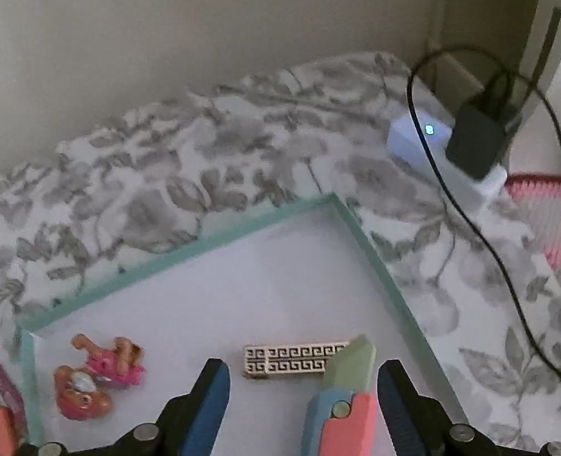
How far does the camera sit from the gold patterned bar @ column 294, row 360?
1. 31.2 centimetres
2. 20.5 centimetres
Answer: 2
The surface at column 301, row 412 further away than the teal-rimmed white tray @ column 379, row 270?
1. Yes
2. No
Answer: 2
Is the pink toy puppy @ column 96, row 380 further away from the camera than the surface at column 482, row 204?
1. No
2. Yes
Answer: 1
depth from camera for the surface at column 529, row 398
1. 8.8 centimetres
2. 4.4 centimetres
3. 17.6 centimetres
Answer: 3
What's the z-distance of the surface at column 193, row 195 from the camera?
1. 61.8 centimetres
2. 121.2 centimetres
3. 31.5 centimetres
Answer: 3
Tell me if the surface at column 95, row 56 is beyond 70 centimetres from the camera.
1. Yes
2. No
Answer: 2
